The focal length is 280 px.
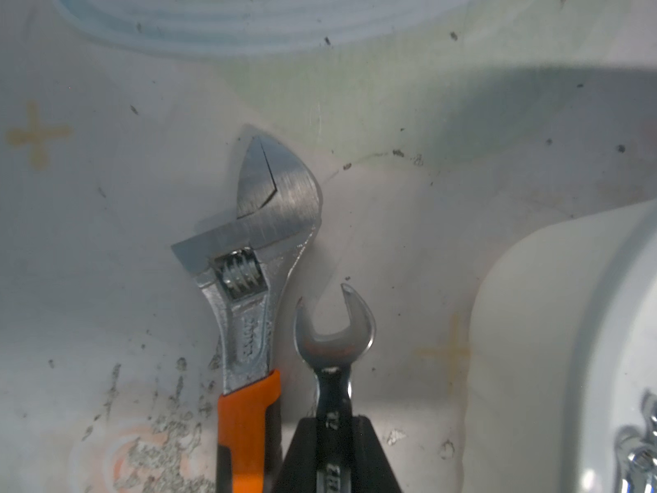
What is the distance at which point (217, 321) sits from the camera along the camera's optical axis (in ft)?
0.366

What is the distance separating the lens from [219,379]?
0.366ft

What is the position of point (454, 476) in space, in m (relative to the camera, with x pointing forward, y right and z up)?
(0.112, 0.054, -0.092)

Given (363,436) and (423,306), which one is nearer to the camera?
(363,436)

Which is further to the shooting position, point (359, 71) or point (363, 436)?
point (359, 71)

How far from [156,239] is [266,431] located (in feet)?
0.268

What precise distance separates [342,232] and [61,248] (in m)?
0.111

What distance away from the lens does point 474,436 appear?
108mm

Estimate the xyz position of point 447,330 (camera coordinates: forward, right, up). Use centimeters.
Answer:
(11.2, 4.9, -3.3)

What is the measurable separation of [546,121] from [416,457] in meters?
0.140

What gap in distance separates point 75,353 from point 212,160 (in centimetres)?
9.1

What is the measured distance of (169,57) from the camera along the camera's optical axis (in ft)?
0.367

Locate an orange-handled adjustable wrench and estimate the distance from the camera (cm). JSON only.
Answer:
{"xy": [254, 265], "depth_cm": 10.1}

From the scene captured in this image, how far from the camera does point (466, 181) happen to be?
4.42 inches

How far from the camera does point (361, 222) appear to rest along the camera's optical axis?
0.112m

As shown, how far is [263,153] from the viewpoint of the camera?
0.342 feet

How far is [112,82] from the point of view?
11.2 cm
